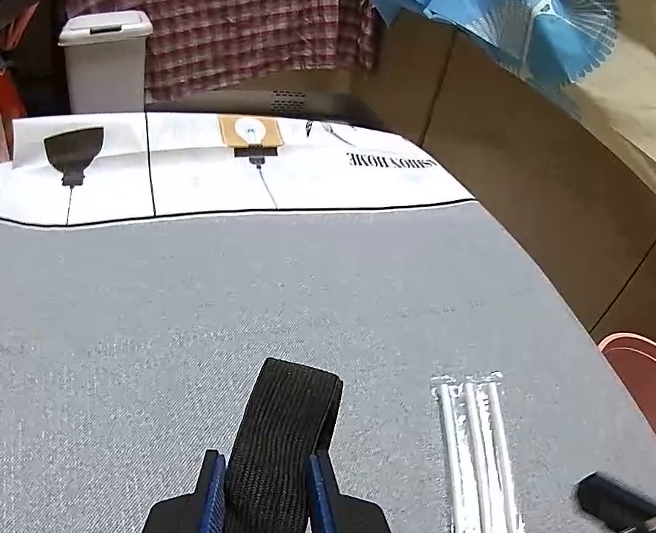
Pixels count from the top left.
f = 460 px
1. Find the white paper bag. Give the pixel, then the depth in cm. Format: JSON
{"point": null, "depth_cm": null}
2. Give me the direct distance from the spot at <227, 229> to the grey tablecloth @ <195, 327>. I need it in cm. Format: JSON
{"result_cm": 10.0}
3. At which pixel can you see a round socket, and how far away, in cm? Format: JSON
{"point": null, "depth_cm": null}
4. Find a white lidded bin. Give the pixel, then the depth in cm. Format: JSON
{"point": [106, 60], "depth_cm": 79.7}
